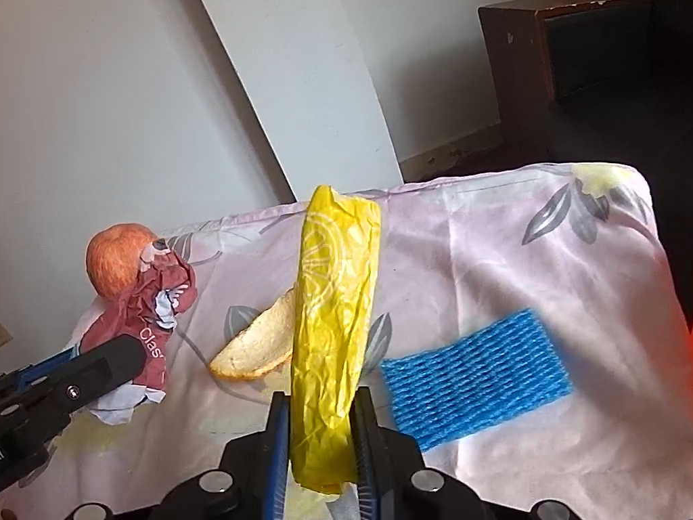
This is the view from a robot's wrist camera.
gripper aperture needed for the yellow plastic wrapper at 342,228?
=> 2.0cm or so.
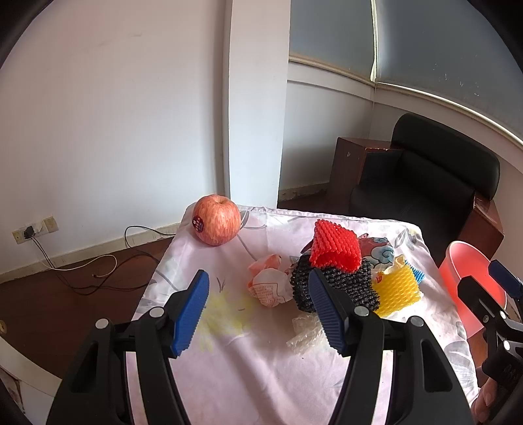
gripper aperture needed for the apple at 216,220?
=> 7.8cm or so.
